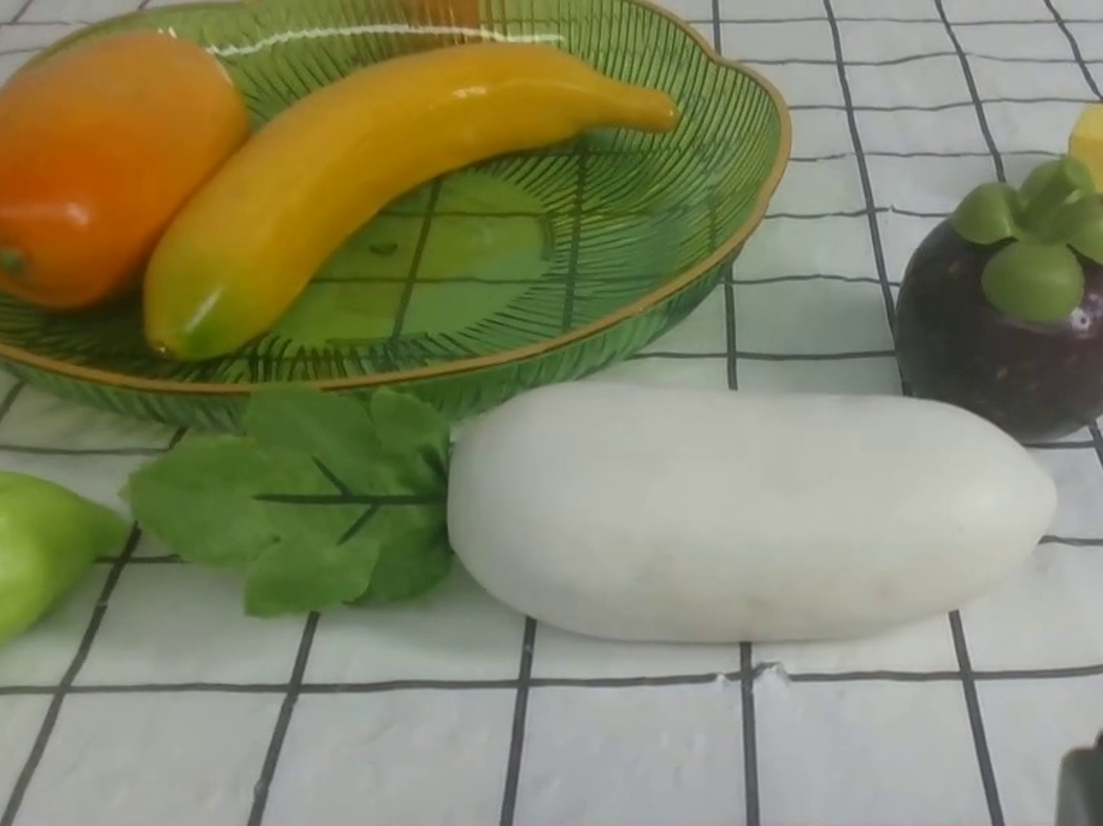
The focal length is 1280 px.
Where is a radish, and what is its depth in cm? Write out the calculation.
Pixel: (749, 510)
Endpoints: (129, 487), (1044, 531)
Apparent size = sqrt((1044 - 129)**2 + (531 - 487)**2) = 916 px
Real size ~ 20.0 cm
Distance = focal length * real size / apparent size = 1280 * 20.0 / 916 = 27.9 cm
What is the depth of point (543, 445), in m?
0.27
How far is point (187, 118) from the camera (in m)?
0.37
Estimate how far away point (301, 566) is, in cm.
27.8
